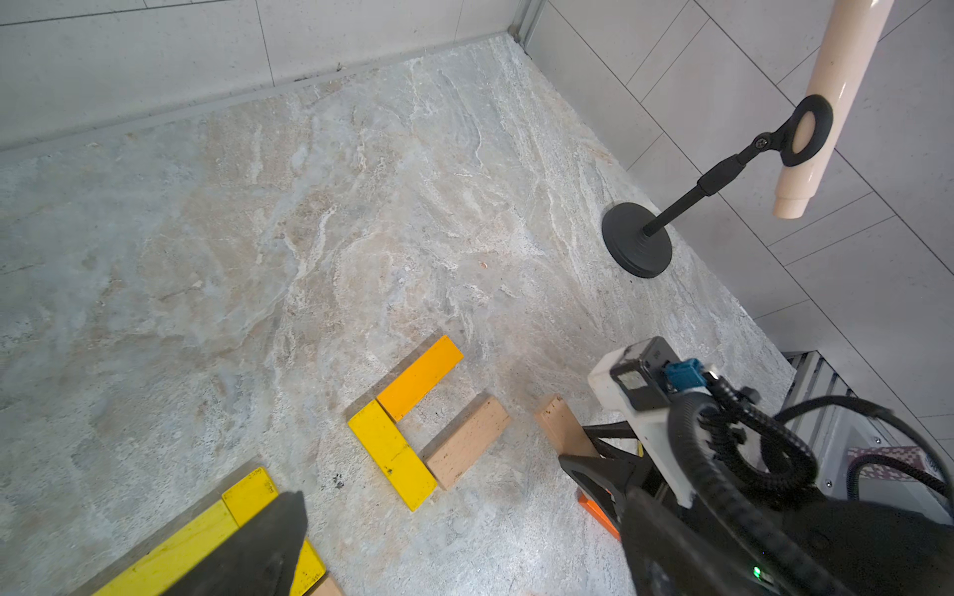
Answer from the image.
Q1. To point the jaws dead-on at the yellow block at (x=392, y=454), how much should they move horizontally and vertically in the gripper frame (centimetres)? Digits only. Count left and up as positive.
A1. [6.0, -14.1]

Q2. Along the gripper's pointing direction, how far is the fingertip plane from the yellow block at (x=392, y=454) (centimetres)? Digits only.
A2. 14.1

